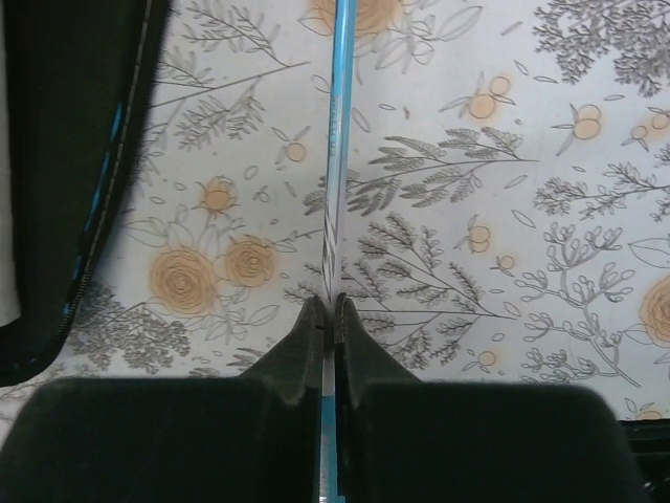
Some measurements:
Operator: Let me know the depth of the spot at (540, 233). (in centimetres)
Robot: About 19.9 cm
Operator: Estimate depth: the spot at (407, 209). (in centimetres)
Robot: About 20.4 cm
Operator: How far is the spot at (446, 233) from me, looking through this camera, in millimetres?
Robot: About 205 mm
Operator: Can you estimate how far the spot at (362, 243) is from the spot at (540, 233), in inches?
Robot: About 3.4 in
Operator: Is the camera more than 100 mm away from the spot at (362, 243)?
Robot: Yes
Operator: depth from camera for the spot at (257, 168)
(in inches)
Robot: About 8.1 in
